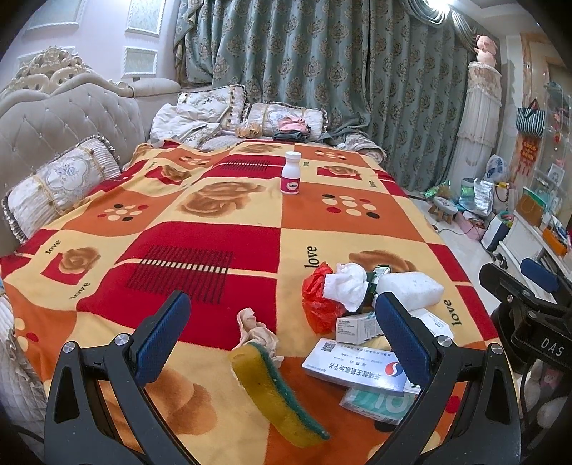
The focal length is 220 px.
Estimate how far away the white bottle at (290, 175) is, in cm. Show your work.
Actual size ≈ 11.2 cm
Opposite edges: (289, 194), (292, 151)
Size in the image = √((292 - 289)² + (194 - 151)²) = 43 px
Distance from the camera = focal length · actual size / size in the image = 220 · 11.2 / 43 = 57.3 cm
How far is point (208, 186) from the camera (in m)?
0.568
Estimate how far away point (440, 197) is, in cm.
177.3
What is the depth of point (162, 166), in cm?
74.3
